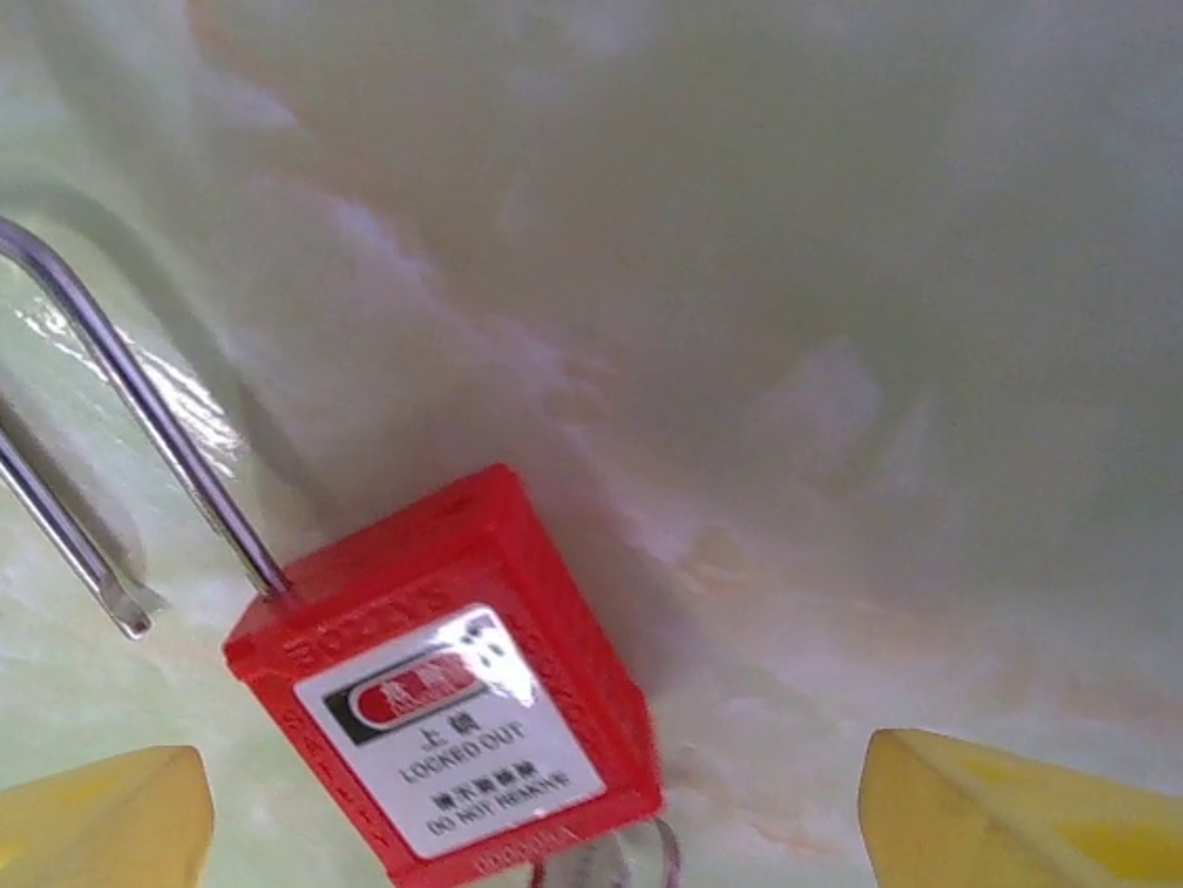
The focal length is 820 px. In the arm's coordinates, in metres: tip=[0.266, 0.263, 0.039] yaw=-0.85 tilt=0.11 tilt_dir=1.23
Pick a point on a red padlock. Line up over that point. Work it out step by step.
Red padlock: pixel (432, 656)
Going straight down, the gripper lands at: (536, 744)
Offset right in the image ≈ -0.012 m
Offset up in the image ≈ 0.012 m
Image right, in the arm's axes = (cos(yaw), sin(yaw)) = (cos(-0.85), sin(-0.85)) = (0.660, -0.751)
Image up, in the arm's axes = (-sin(yaw), cos(yaw)) = (0.751, 0.660)
Move = offset right × image right + offset up × image up = -0.012 × (0.660, -0.751) + 0.012 × (0.751, 0.660) = (0.001, 0.017) m
Goal = tip + move = (0.266, 0.263) + (0.001, 0.017) = (0.267, 0.280) m
Length of the move = √(0.001² + 0.017²) = 0.017 m
Lined up before moving (within 0.02 m)? 0.017 < 0.02, so yes
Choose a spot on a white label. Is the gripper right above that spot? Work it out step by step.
White label: pixel (440, 717)
Going straight down, the gripper lands at: (536, 744)
Offset right in the image ≈ -0.012 m
Offset up in the image ≈ 0.004 m
Image right, in the arm's axes = (cos(yaw), sin(yaw)) = (cos(-0.85), sin(-0.85)) = (0.660, -0.751)
Image up, in the arm's axes = (-sin(yaw), cos(yaw)) = (0.751, 0.660)
Move = offset right × image right + offset up × image up = -0.012 × (0.660, -0.751) + 0.004 × (0.751, 0.660) = (-0.005, 0.012) m
Goal = tip + move = (0.266, 0.263) + (-0.005, 0.012) = (0.261, 0.275) m
Length of the move = √((-0.005)² + 0.012²) = 0.013 m
Lined up (within 0.02 m)? 0.013 < 0.02, so yes
